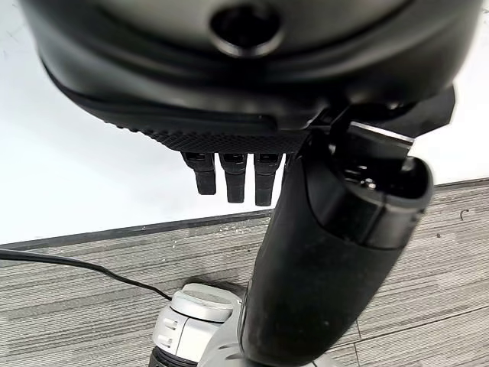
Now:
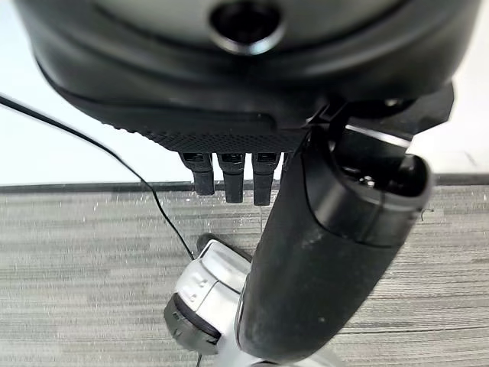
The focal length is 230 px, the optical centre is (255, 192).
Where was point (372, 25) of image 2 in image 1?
on the gripper
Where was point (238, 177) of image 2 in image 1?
on the gripper
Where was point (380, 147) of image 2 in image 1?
on the gripper
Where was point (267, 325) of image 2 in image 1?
on the gripper
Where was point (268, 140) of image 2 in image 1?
on the gripper
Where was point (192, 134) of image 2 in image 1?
on the gripper
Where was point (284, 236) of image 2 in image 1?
on the gripper
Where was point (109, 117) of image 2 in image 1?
on the gripper
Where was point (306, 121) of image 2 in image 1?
on the gripper
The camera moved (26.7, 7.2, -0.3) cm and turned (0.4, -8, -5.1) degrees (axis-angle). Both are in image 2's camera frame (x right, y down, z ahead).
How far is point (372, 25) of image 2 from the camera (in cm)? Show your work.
Same point in image 1: it moves with the camera, so can't triangulate
Depth ≈ 4.2 cm
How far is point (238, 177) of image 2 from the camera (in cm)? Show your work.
Same point in image 1: it moves with the camera, so can't triangulate
Depth ≈ 14.4 cm
